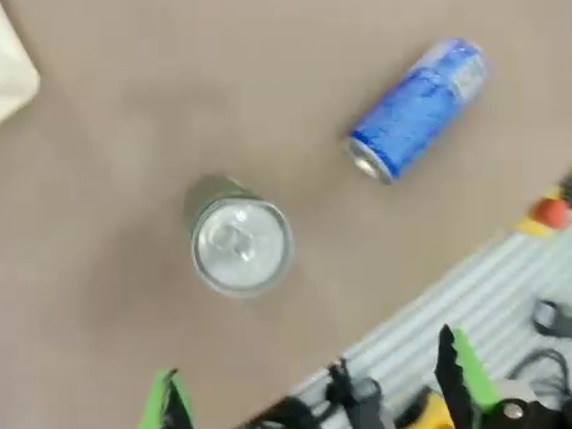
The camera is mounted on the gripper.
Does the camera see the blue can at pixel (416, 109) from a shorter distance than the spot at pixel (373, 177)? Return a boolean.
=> true
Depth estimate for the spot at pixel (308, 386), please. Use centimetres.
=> 54.9
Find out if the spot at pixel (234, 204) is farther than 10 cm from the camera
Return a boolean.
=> true
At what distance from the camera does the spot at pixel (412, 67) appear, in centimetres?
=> 38.1
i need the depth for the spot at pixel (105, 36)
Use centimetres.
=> 31.6
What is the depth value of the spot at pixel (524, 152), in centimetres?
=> 42.5
